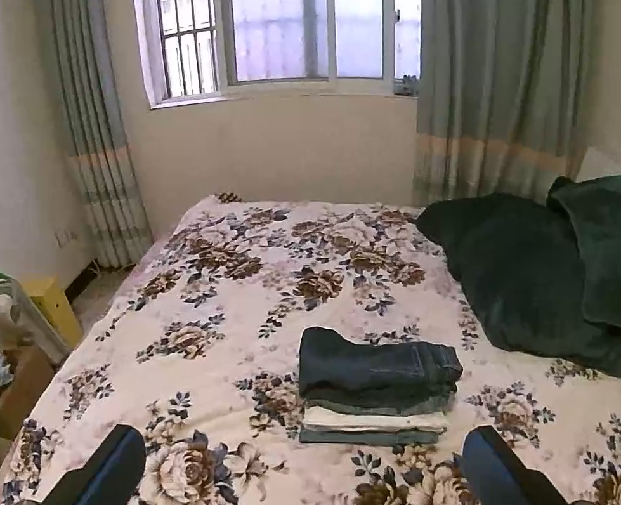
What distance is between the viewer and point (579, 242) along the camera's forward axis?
1001mm

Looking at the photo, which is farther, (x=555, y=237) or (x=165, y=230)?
(x=165, y=230)

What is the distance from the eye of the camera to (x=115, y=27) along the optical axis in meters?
1.60

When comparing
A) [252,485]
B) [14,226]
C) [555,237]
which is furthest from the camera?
[14,226]

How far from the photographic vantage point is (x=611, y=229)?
935mm

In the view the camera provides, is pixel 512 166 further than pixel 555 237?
Yes

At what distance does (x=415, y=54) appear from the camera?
1.66 meters

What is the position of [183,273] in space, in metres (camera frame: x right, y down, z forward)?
(-0.443, 0.065, 1.313)

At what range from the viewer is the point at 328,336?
0.86 metres

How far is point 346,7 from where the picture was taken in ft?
5.26

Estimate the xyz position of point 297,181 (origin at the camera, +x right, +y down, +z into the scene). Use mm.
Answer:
(-65, -355, 1926)

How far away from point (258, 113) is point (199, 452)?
4.989 ft

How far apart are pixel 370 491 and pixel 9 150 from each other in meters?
2.06

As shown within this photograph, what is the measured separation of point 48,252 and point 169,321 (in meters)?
1.27

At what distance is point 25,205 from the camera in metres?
1.61

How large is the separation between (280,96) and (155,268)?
0.97 meters

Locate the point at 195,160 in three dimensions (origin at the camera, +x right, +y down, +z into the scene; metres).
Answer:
(-0.595, -0.496, 1.940)

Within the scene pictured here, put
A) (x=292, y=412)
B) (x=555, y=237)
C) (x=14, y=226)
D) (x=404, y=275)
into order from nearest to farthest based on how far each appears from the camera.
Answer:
(x=292, y=412), (x=555, y=237), (x=404, y=275), (x=14, y=226)

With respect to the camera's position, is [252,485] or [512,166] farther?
[512,166]

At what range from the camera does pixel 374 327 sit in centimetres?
105.4

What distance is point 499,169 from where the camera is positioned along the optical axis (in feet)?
5.51

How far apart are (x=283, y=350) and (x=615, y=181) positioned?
1.27 m

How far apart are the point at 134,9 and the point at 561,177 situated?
7.152ft
